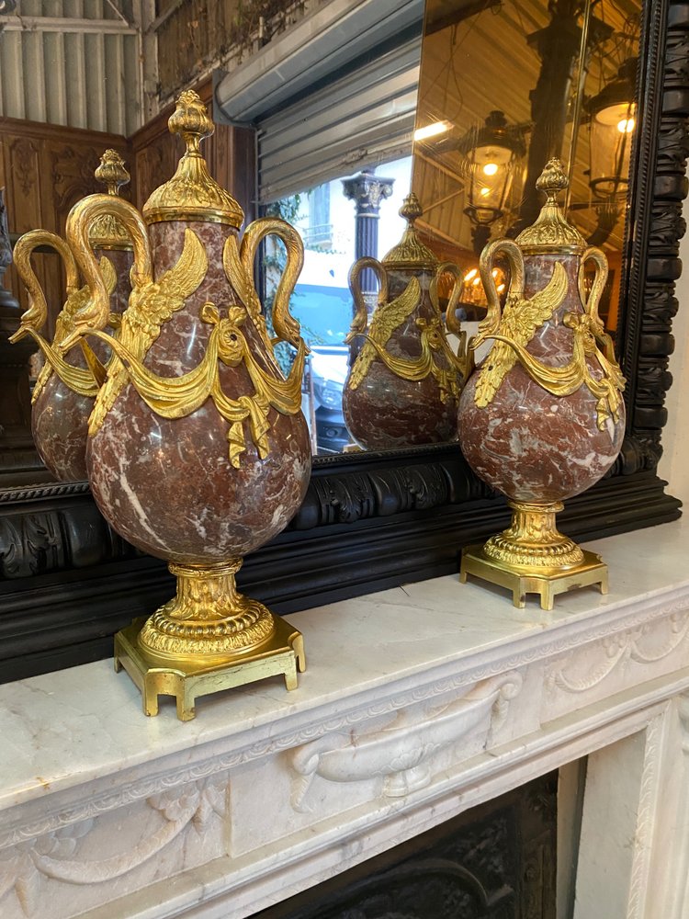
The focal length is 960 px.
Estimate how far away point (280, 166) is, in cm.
113.4
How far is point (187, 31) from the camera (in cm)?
106.6
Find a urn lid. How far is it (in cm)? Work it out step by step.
Pixel: (191, 175)
Edge pixels: (187, 89), (195, 220)
Size in pixels = √((195 − 187)² + (220 − 89)²) = 131 px
Real size ≈ 11.5 cm
Distance from the camera = focal length × real size / size in pixels = 960 × 11.5 / 131 = 84.3 cm
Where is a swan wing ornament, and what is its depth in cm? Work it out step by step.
Pixel: (152, 318)
Edge pixels: (89, 432), (197, 237)
Size in pixels = √((197 − 89)² + (432 − 237)²) = 223 px
Real size ≈ 19.5 cm
Distance from the camera = focal length × real size / size in pixels = 960 × 19.5 / 223 = 83.9 cm
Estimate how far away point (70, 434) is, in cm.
96.5
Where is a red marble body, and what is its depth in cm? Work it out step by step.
Pixel: (192, 450)
Edge pixels: (189, 224), (200, 563)
Size in pixels = √((200 − 189)² + (563 − 224)²) = 339 px
Real size ≈ 29.5 cm
Distance from the camera = focal length × real size / size in pixels = 960 × 29.5 / 339 = 83.5 cm
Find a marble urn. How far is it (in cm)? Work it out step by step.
Pixel: (196, 423)
Edge pixels: (182, 96), (191, 717)
Size in pixels = √((191 − 182)² + (717 − 96)²) = 621 px
Real size ≈ 54.4 cm
Distance from the camera = focal length × real size / size in pixels = 960 × 54.4 / 621 = 84.1 cm
